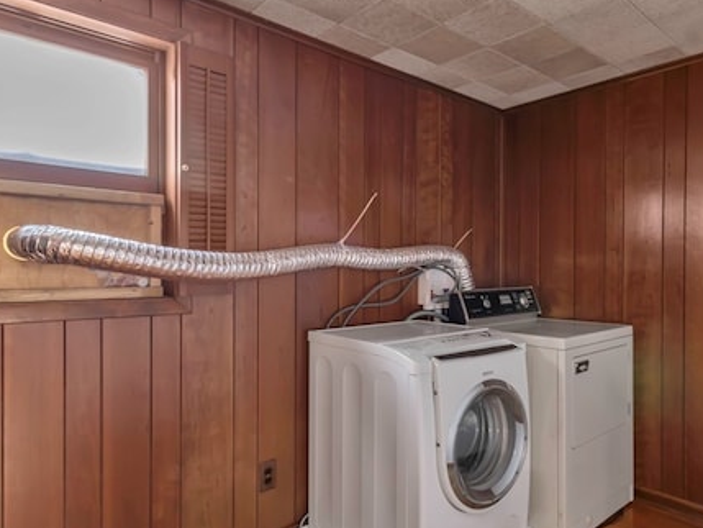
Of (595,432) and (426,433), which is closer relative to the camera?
(426,433)

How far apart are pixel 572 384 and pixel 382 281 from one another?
3.38 feet

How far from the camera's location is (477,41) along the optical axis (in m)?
2.30

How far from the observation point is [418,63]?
257 cm

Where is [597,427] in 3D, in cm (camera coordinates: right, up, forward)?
(114, -75, 220)

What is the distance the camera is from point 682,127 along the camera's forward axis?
237cm

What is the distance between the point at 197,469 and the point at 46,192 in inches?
43.9

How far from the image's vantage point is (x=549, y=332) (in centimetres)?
232

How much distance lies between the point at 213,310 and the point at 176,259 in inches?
13.3

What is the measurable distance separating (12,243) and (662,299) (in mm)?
2731

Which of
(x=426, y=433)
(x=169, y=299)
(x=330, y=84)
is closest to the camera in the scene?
(x=426, y=433)

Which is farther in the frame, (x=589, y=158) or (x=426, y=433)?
(x=589, y=158)

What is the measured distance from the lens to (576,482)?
2.08 metres

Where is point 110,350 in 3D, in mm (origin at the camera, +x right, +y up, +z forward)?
(-823, -303, 1856)

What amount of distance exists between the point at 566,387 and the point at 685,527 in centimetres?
97

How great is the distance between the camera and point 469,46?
2354mm

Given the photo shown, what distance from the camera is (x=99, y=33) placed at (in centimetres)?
192

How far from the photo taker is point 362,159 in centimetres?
253

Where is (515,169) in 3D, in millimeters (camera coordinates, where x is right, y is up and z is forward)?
(1052, 598, 3153)

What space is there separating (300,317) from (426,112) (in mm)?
1364

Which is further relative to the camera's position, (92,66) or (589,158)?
(589,158)

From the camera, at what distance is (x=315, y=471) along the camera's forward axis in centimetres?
218

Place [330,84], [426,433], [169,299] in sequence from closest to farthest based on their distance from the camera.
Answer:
1. [426,433]
2. [169,299]
3. [330,84]
